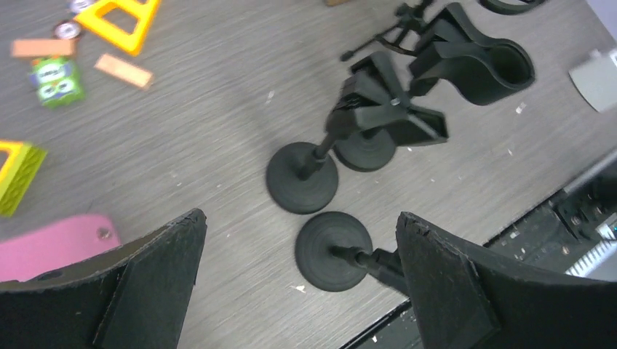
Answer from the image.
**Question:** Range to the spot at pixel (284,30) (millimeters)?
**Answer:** Somewhere near 520 millimeters.

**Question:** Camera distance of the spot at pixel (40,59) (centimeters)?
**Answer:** Its depth is about 43.9 centimeters.

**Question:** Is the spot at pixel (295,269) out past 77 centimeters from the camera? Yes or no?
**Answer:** no

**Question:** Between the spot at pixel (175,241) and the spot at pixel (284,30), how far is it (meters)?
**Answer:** My estimate is 0.487 meters.

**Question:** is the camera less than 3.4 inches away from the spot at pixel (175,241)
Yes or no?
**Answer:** no

